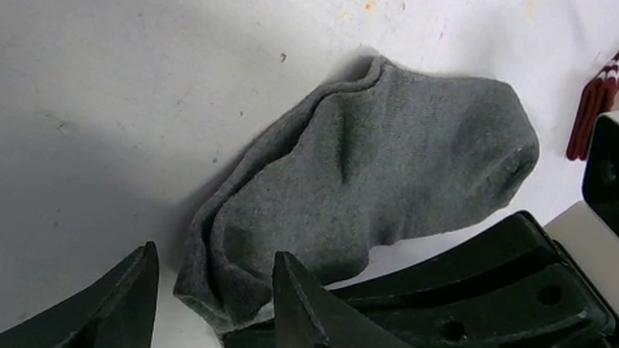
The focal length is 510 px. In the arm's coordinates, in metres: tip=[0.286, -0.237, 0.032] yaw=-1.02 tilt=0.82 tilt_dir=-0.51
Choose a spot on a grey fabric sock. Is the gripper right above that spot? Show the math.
Grey fabric sock: at (395, 155)
Where the gripper would land: (168, 227)
Offset right in the image ≈ 0.111 m
Offset up in the image ≈ -0.004 m
Image right, in the arm's axes = (cos(yaw), sin(yaw)) = (cos(-1.02), sin(-1.02)) = (0.523, -0.852)
Image up, in the arm's axes = (-sin(yaw), cos(yaw)) = (0.852, 0.523)
Move = offset right · image right + offset up · image up = 0.111 · (0.523, -0.852) + (-0.004) · (0.852, 0.523) = (0.055, -0.097) m
Goal = tip + move = (0.286, -0.237) + (0.055, -0.097) = (0.341, -0.334) m
Distance to move = √(0.055² + (-0.097)²) = 0.112 m
Lined up (within 0.02 m)? 0.112 ≥ 0.02, so no
